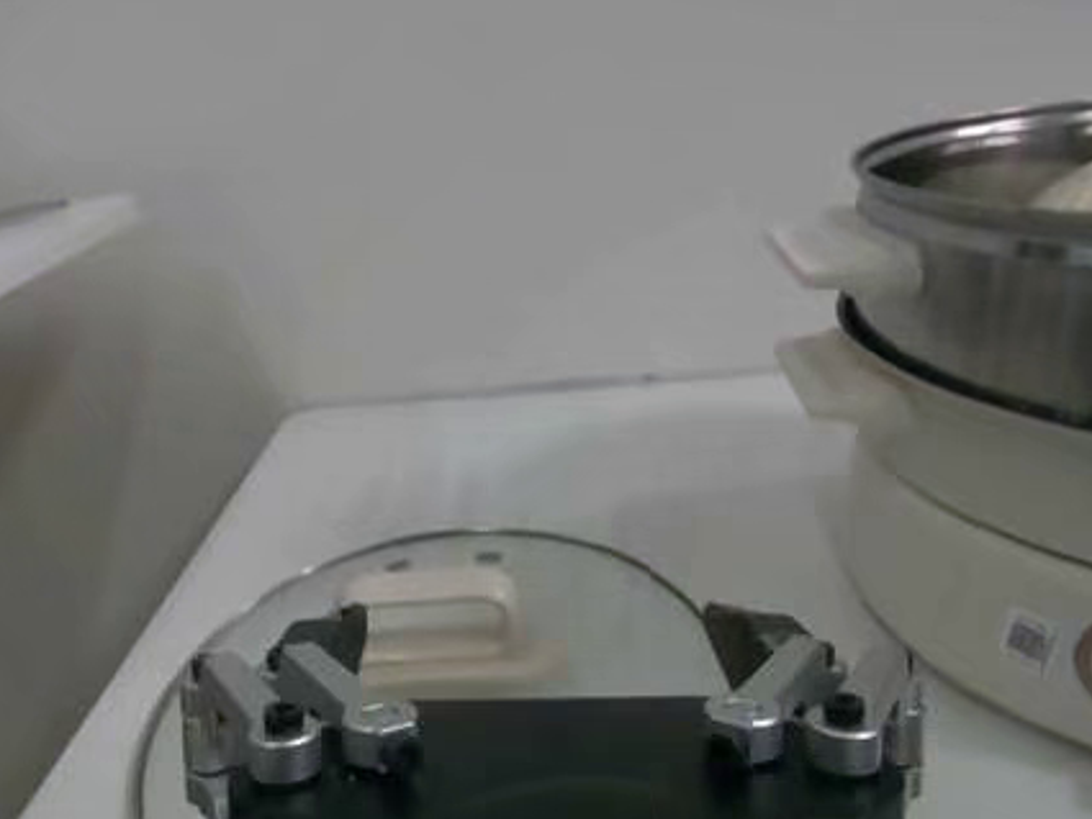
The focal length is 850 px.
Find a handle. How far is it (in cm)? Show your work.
Location: (841, 255)
Edges: (779, 254), (918, 254)
Apparent span = 918 − 779 = 139 px
Physical span ≈ 5.5 cm
Distance = focal length × physical span / apparent span = 850 × 5.5 / 139 = 33.6 cm
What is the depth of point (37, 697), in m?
0.941
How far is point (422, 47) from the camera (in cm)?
61.9
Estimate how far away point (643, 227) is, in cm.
67.1
